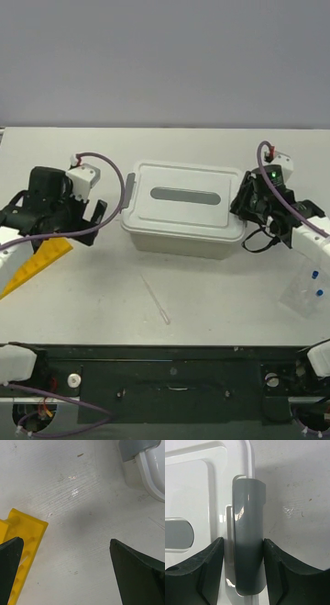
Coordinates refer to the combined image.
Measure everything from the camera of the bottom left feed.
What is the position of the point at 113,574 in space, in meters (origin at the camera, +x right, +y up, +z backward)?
(0.063, -0.107, -0.310)

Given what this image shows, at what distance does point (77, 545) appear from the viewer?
0.30m

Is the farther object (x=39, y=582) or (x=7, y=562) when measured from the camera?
(x=39, y=582)

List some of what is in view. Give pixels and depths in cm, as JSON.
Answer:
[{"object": "table", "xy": [80, 481], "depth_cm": 28.3}, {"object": "yellow tube rack", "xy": [25, 529], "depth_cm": 28.3}]

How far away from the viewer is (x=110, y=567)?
30.7 centimetres

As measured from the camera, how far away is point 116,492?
287mm

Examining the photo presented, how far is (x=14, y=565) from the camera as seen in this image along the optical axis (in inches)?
4.88

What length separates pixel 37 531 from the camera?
284mm

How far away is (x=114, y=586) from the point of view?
314 mm

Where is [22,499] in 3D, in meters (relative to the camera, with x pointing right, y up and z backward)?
(-0.120, 0.046, -0.288)

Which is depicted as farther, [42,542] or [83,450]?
[42,542]

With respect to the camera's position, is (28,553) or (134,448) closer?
(134,448)

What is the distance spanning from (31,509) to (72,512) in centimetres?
8.1

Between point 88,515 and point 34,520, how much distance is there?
0.11 metres

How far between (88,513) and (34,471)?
0.431 feet

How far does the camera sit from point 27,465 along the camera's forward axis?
10.94 inches

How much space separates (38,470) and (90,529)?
15.1cm

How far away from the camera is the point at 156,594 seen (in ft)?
0.23
